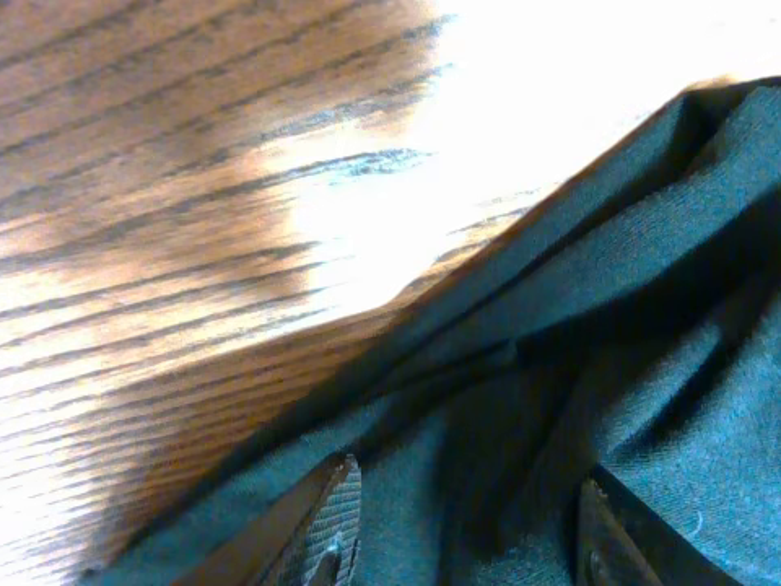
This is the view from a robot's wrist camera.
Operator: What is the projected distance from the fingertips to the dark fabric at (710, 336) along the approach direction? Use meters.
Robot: Roughly 0.024 meters.
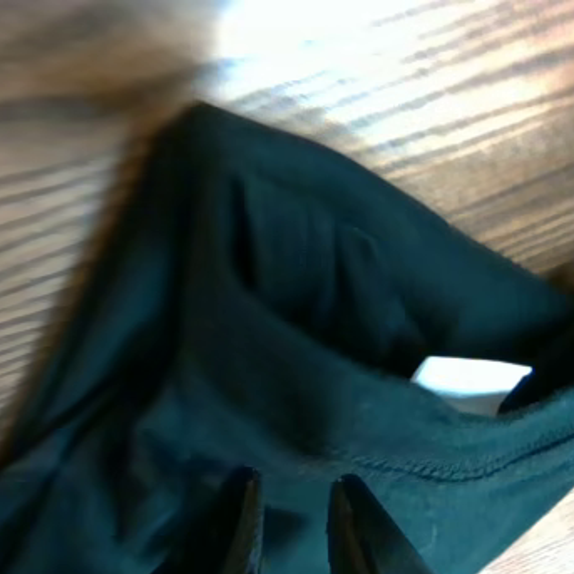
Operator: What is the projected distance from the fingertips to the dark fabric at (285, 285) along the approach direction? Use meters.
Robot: Roughly 0.065 meters.
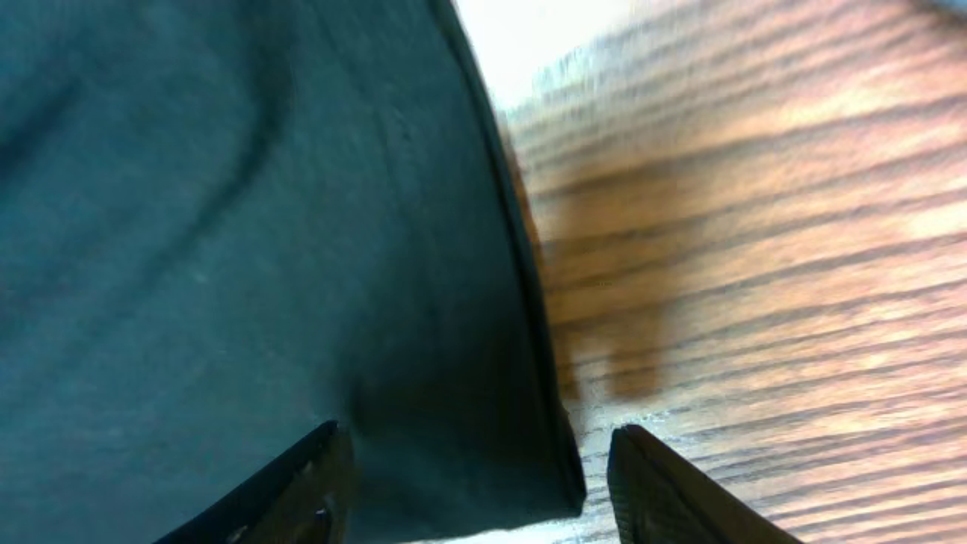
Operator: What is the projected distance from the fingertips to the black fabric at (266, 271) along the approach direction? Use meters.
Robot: Roughly 0.027 meters.
